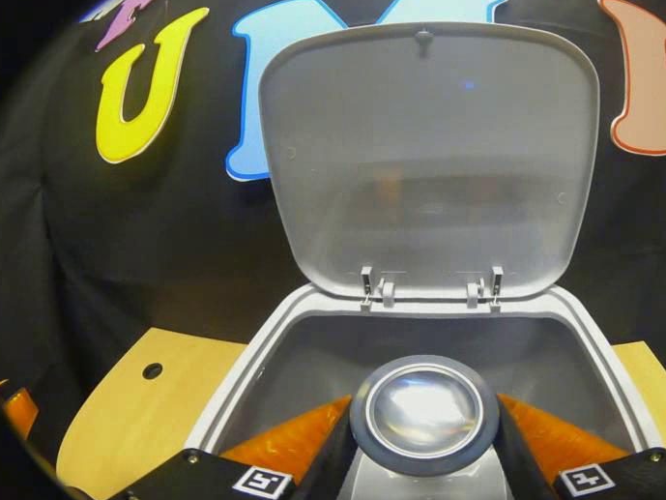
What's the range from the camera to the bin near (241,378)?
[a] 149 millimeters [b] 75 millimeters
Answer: [a]
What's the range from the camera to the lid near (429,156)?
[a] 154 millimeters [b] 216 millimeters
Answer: [a]
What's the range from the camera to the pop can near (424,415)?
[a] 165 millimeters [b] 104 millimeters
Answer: [b]
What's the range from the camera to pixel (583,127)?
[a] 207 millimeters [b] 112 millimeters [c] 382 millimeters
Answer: [b]
